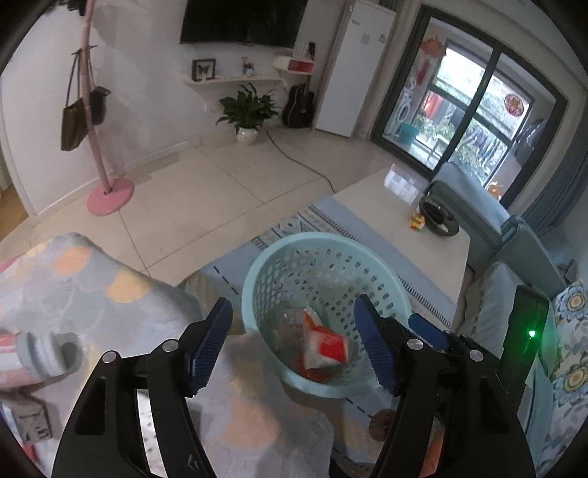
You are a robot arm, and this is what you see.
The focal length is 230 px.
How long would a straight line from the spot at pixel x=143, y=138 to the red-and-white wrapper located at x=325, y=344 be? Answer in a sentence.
Between the spot at pixel x=143, y=138 and the red-and-white wrapper located at x=325, y=344, the distance is 68.0 inches.
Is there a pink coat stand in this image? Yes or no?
Yes.
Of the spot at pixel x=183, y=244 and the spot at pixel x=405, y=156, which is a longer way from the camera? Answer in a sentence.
Measured from the camera, the farther of the spot at pixel x=183, y=244 and the spot at pixel x=405, y=156 is the spot at pixel x=405, y=156.
